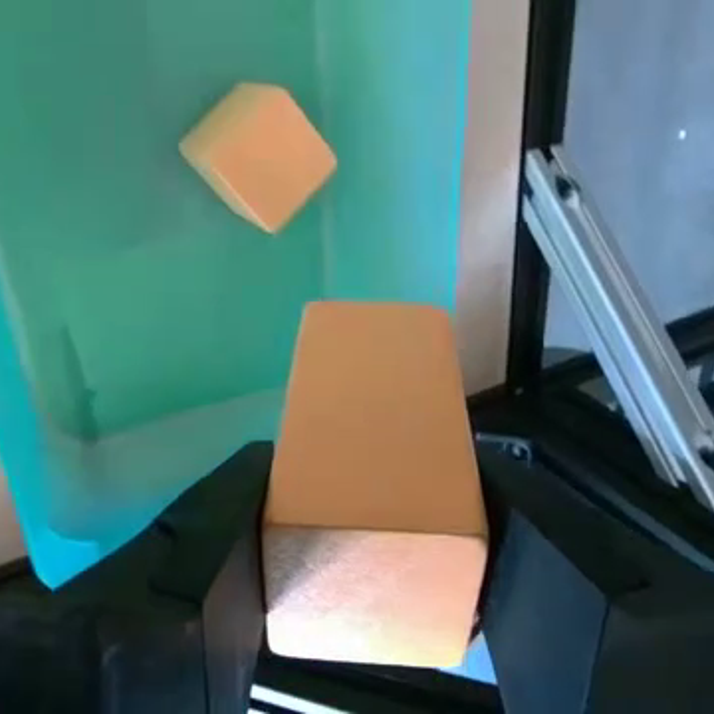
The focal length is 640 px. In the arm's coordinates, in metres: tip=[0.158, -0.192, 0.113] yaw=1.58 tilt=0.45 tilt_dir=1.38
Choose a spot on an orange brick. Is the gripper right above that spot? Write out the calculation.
Orange brick: pixel (369, 429)
Spot straight below the gripper: (175, 271)
Gap right in the picture ≈ -0.005 m (as if seen from straight overhead; perspective puts the point's pixel right of the landing spot)
Gap up in the picture ≈ 0.014 m (as if seen from straight overhead; perspective puts the point's pixel below the landing spot)
Picture right, in the arm's axes = (cos(yaw), sin(yaw)) = (cos(1.58), sin(1.58)) = (-0.009, 1.000)
Picture up, in the arm's axes = (-sin(yaw), cos(yaw)) = (-1.000, -0.009)
Move = gap right * picture right + gap up * picture up = -0.005 * (-0.009, 1.000) + 0.014 * (-1.000, -0.009) = (-0.014, -0.005) m
Goal = tip + move = (0.158, -0.192) + (-0.014, -0.005) = (0.144, -0.197) m
Length of the move = sqrt((-0.014)^2 + (-0.005)^2) = 0.015 m
Lined up (within 0.02 m)? 0.015 < 0.02, so yes
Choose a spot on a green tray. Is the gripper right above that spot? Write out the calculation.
Green tray: pixel (127, 237)
Spot straight below the gripper: (175, 271)
Gap right in the picture ≈ -0.014 m
Gap up in the picture ≈ 0.013 m
Picture right, in the arm's axes = (cos(yaw), sin(yaw)) = (cos(1.58), sin(1.58)) = (-0.009, 1.000)
Picture up, in the arm's axes = (-sin(yaw), cos(yaw)) = (-1.000, -0.009)
Move = gap right * picture right + gap up * picture up = -0.014 * (-0.009, 1.000) + 0.013 * (-1.000, -0.009) = (-0.013, -0.014) m
Goal = tip + move = (0.158, -0.192) + (-0.013, -0.014) = (0.145, -0.206) m
Length of the move = sqrt((-0.013)^2 + (-0.014)^2) = 0.019 m
Lined up (within 0.02 m)? 0.019 < 0.02, so yes
